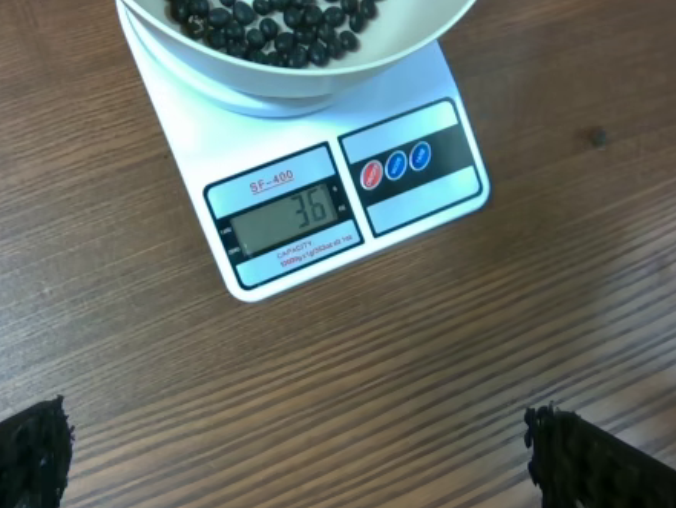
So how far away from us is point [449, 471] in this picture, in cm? I'd say 27.7 centimetres.
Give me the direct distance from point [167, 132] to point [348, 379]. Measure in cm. About 15.7 centimetres.
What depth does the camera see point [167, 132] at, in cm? Close to 23.7 centimetres.
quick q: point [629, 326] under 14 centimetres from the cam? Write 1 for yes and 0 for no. 0
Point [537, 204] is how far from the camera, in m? That's 0.299 metres.
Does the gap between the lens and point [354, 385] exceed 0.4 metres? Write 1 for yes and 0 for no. 0
